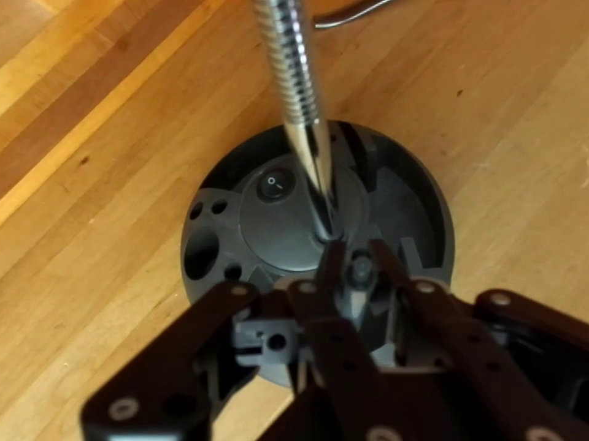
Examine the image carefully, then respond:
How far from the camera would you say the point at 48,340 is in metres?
0.32

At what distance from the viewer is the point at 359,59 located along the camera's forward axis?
37.6cm

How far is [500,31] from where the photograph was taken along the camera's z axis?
0.36 m

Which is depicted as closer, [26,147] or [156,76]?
[26,147]

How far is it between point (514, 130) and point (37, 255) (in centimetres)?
37.5

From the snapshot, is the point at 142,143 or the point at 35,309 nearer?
the point at 35,309

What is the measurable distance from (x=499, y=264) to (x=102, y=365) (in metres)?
0.28

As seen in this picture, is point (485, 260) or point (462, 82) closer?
point (485, 260)

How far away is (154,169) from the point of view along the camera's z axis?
0.36 m

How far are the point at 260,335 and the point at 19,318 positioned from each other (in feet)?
0.99

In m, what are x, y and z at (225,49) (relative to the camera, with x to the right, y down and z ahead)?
(-0.062, -0.154, 0.402)

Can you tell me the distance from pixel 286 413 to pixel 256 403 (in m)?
0.03

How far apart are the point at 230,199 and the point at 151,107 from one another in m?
0.19

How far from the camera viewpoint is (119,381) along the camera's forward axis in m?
0.09

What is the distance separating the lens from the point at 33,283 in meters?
0.34

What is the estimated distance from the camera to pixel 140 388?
3.40 inches

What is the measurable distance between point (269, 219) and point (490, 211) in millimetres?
168

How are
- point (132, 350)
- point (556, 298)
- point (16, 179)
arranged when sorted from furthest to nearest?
point (16, 179)
point (132, 350)
point (556, 298)

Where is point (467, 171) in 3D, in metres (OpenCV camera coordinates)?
(0.121, -0.034, 0.324)

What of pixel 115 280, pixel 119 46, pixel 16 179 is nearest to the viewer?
pixel 115 280

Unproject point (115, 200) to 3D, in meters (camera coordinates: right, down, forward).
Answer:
(-0.146, -0.016, 0.359)

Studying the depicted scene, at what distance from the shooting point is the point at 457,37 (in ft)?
1.21

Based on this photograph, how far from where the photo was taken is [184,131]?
1.231ft
